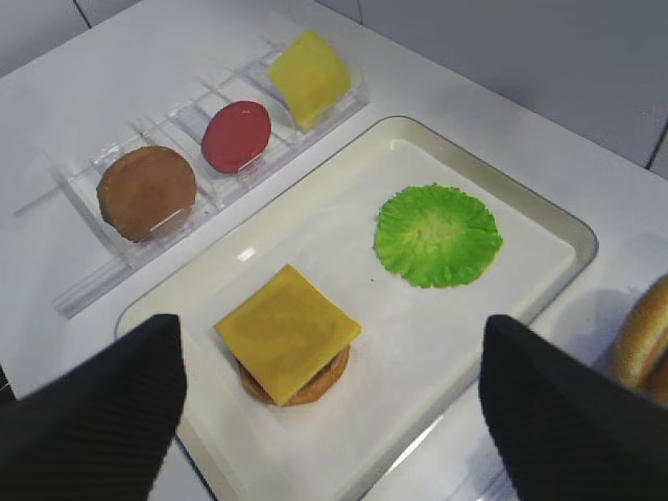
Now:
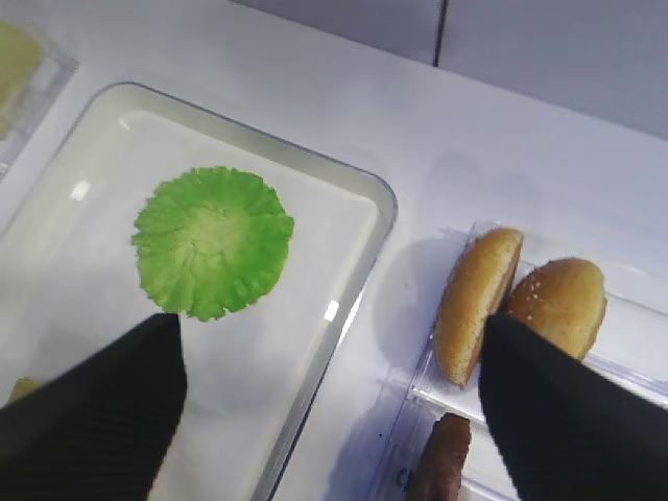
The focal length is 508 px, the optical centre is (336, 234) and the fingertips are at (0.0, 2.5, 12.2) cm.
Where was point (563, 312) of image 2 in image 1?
out of view
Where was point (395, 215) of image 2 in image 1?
[593, 256]
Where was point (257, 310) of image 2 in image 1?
[456, 293]
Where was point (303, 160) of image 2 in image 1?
[523, 199]
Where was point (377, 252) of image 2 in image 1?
[569, 281]
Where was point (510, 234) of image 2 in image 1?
out of view
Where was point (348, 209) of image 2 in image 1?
[549, 246]
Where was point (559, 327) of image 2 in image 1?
out of view
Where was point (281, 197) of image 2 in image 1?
[496, 222]
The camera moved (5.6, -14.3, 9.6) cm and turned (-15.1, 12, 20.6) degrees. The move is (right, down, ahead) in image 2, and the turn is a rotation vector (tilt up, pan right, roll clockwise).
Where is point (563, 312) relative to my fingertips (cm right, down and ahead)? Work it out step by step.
In image 1: out of view, so can't triangulate
Depth by eye ≈ 24.9 cm
Right of the camera = (x - centre x) * depth / focal length = (563 - 336) * 24.9 / 508 = 11.1 cm
Down from the camera = (y - centre y) * depth / focal length = (312 - 234) * 24.9 / 508 = 3.8 cm
From the fingertips = (right, down, depth) - fingertips = (11.1, 3.8, 24.9) - (0.0, 2.5, 12.2) = (11.1, 1.3, 12.7) cm
Would closing now pinch that exact spot? no
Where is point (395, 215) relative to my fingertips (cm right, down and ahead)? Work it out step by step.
In image 1: (593, 256)
Lens distortion: small
Without the rotation = (593, 256) rotated by (15.1, -12, -20.6) degrees = (448, 55)
Shift in y = 55 - 215 = -160 px
Pixels from centre = 55 - 234 = -179 px
Depth = (focal length * move down - pixels from centre * move ahead) / shift = (508 * (-14.3) - (-179) * 9.6) / (-160) = (-7264.4 - (-1718.4)) / (-160) = -5546 / (-160) = 34.7 cm
Right of the camera = (x - centre x) * depth / focal length = (395 - 336) * 34.7 / 508 = 4.0 cm
Down from the camera = (y - centre y) * depth / focal length = (215 - 234) * 34.7 / 508 = -1.3 cm
From the fingertips = (right, down, depth) - fingertips = (4.0, -1.3, 34.7) - (0.0, 2.5, 12.2) = (4.0, -3.8, 22.5) cm
Would closing now pinch that exact spot? no
